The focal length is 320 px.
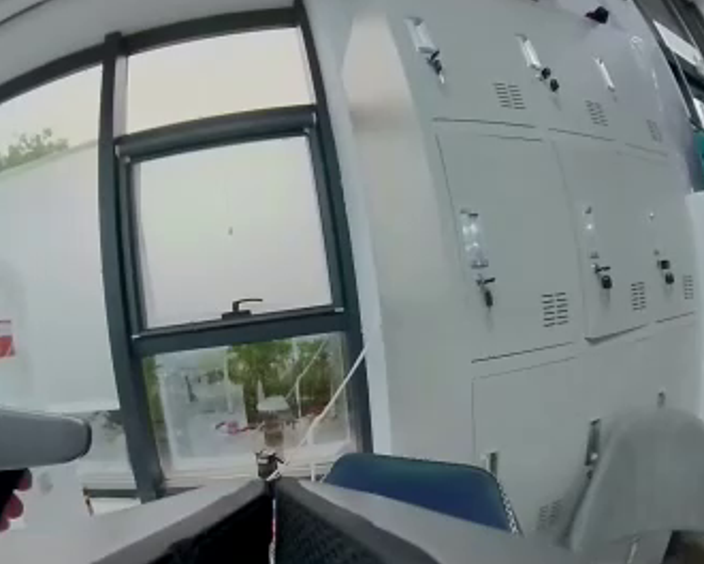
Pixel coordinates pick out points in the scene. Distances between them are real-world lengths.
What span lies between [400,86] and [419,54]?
0.271ft

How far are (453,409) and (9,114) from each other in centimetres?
239.6

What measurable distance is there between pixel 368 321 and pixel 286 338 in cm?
36.4

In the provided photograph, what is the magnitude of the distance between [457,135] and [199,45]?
57.58 inches

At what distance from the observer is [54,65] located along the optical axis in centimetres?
109.6

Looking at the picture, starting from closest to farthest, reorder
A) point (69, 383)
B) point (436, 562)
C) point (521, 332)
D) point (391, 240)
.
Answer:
point (436, 562)
point (521, 332)
point (391, 240)
point (69, 383)

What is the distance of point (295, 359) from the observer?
1315 mm

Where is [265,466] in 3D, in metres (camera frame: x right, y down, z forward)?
(-0.274, 0.632, 0.962)

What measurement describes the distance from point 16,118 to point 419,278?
213.7 cm

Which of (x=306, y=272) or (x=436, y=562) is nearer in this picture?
(x=436, y=562)

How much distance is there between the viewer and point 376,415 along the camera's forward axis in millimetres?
1138

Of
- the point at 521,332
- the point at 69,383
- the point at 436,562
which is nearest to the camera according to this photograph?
the point at 436,562

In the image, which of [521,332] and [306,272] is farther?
[306,272]

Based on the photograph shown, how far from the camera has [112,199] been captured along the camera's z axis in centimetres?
106.8

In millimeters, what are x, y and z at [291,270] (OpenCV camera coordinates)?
(-241, -49, 1278)

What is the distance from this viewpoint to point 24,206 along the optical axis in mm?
1048

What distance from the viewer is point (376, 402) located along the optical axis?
1138mm

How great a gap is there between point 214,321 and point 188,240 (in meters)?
0.36

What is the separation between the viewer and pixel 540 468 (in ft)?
1.96

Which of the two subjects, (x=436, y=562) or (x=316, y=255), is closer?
(x=436, y=562)

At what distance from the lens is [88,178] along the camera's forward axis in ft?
3.70

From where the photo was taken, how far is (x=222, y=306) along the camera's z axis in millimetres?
1210

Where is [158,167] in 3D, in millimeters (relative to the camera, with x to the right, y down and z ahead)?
(-802, -515, 1188)
